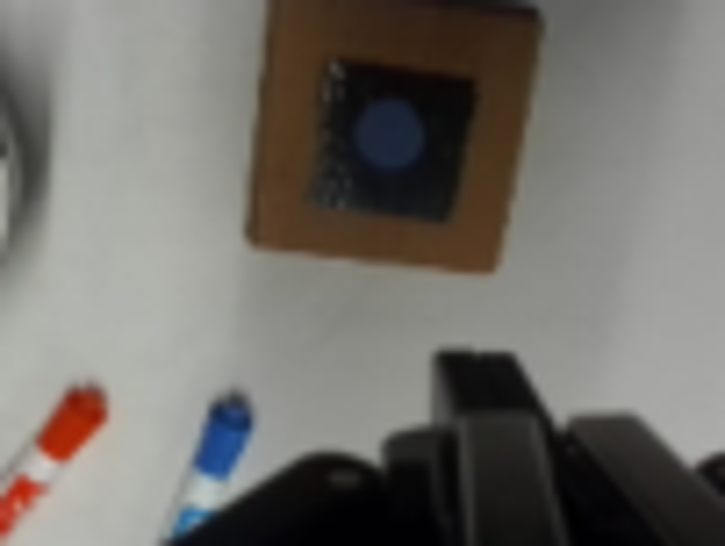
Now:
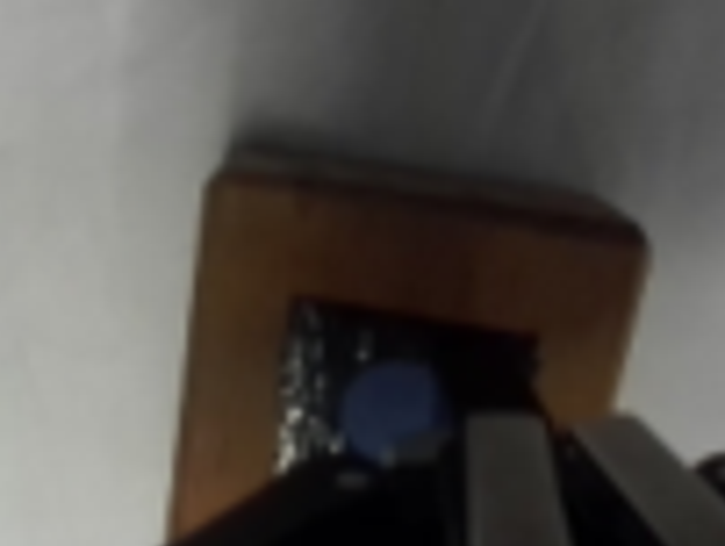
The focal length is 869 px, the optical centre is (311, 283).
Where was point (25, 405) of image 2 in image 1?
[142, 164]
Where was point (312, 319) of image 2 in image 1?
[336, 71]
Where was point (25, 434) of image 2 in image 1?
[142, 185]
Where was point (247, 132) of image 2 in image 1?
out of view
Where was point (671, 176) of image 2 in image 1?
out of view
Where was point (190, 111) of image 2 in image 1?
out of view
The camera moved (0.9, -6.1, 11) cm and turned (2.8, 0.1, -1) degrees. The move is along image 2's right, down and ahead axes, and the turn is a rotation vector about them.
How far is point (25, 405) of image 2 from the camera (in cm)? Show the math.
In image 1: (142, 164)
Lens distortion: small
Corrected for the turn = (142, 164) rotated by (-2.8, -0.1, 1) degrees = (143, 204)
Shift in y = 204 - 405 = -201 px
Pixels from centre = 204 - 283 = -79 px
Depth = (focal length * move down - pixels from centre * move ahead) / shift = (869 * (-6.1) - (-79) * 11) / (-201) = (-5300.9 - (-869)) / (-201) = -4431.9 / (-201) = 22.0 cm
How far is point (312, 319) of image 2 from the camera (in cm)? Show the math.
In image 1: (336, 71)
Lens distortion: small
Corrected for the turn = (336, 71) rotated by (-2.8, -0.1, 1) degrees = (338, 116)
Shift in y = 116 - 319 = -203 px
Pixels from centre = 116 - 283 = -167 px
Depth = (focal length * move down - pixels from centre * move ahead) / shift = (869 * (-6.1) - (-167) * 11) / (-203) = (-5300.9 - (-1837)) / (-203) = -3463.9 / (-203) = 17.1 cm
